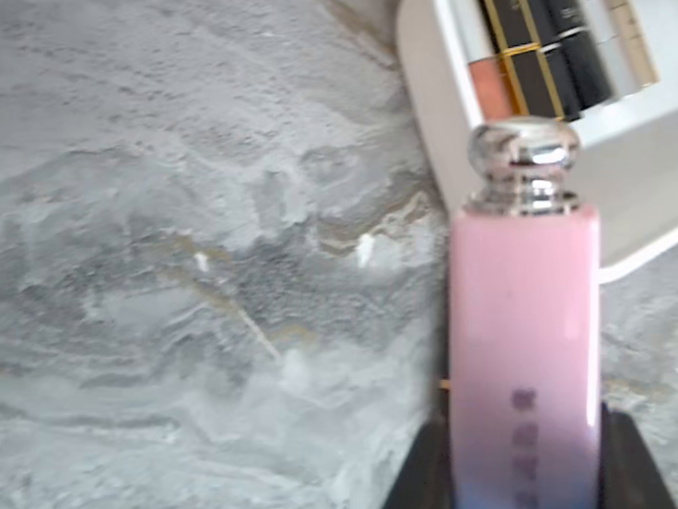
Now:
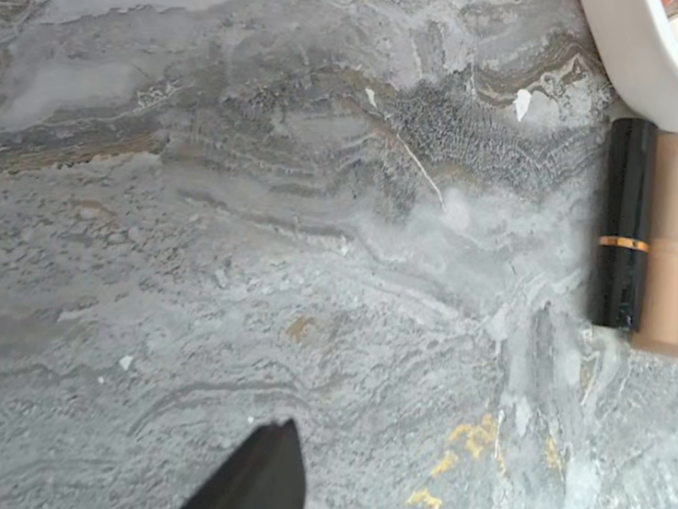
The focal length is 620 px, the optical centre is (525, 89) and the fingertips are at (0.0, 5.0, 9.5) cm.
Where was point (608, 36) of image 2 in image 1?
[448, 175]
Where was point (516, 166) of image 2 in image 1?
[358, 315]
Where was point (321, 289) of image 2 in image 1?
[144, 487]
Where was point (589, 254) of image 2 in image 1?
[430, 396]
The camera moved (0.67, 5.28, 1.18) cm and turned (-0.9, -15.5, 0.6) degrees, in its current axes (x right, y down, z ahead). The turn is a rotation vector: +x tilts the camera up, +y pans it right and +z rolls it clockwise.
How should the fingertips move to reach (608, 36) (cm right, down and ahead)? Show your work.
Same point in image 1: (448, 175)
Lens distortion: small
Corrected for the turn = (448, 175) rotated by (0.9, 15.5, -0.6) degrees = (618, 165)
Disparity in y = 165 - 36 = 129 px
Pixels from centre = 165 - 89 = 76 px
Depth = (focal length * move down - pixels from centre * move ahead) / disparity = (620 * 5.28 - 76 * 1.18) / 129 = (3273.6 - 89.68) / 129 = 3183.92 / 129 = 24.7 cm
Right of the camera = (x - centre x) * depth / focal length = (608 - 525) * 24.7 / 620 = 3.3 cm
Down from the camera = (y - centre y) * depth / focal length = (36 - 89) * 24.7 / 620 = -2.1 cm
Offset = (right, down, depth) - fingertips = (3.3, -2.1, 24.7) - (0.0, 5.0, 9.5) = (3.3, -7.1, 15.2) cm
Between the fingers? no
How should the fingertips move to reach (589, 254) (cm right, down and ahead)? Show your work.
Same point in image 1: (430, 396)
Lens distortion: small, but non-square pixels can throw off triangulation
Depth ~ 25.0 cm
Right of the camera ~ 2.6 cm
Down from the camera ~ 6.2 cm
Offset = (right, down, depth) - fingertips = (2.6, 6.2, 25.0) - (0.0, 5.0, 9.5) = (2.6, 1.2, 15.5) cm
Between the fingers? no
